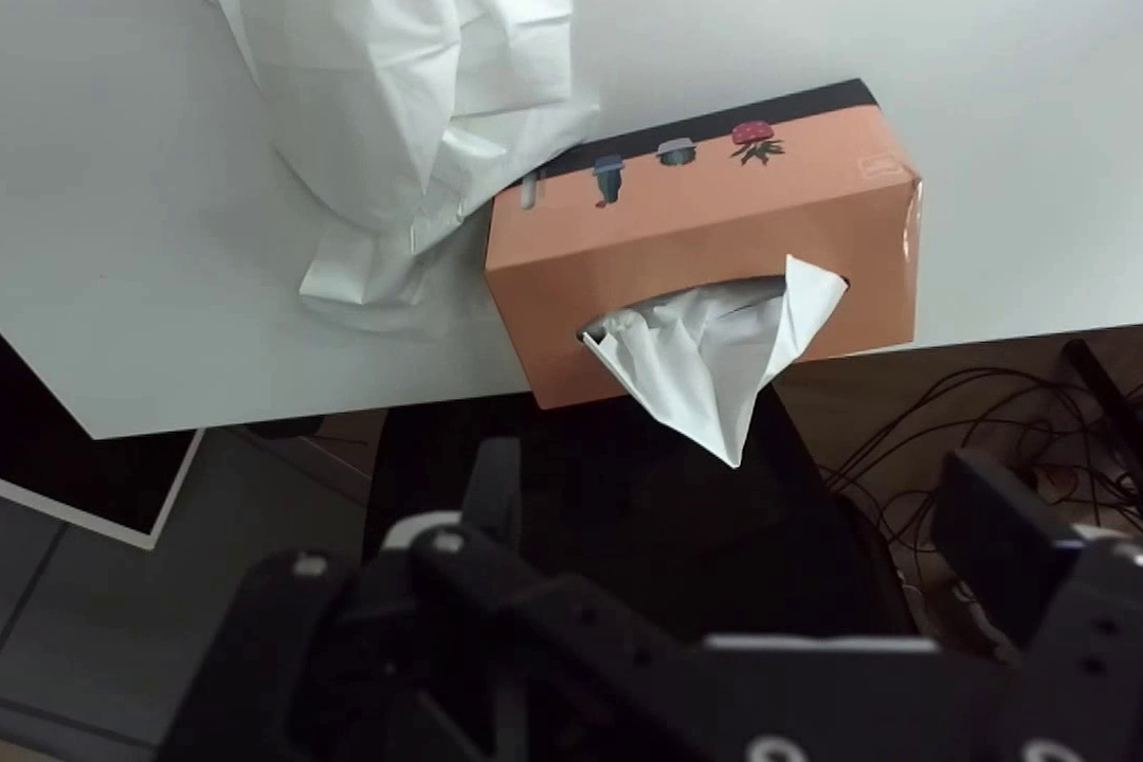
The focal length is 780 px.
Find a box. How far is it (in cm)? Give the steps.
Position in the image: (678, 204)
Opposite edges: (489, 287), (919, 203)
Apparent span = √((919 - 489)² + (287 - 203)²) = 438 px
True span ≈ 23.2 cm
Depth = focal length · true span / apparent span = 780 · 23.2 / 438 = 41.3 cm
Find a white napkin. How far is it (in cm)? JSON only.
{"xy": [702, 342], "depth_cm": 43.0}
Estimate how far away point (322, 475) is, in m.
1.792
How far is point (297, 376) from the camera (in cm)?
65.1
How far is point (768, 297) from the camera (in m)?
0.433
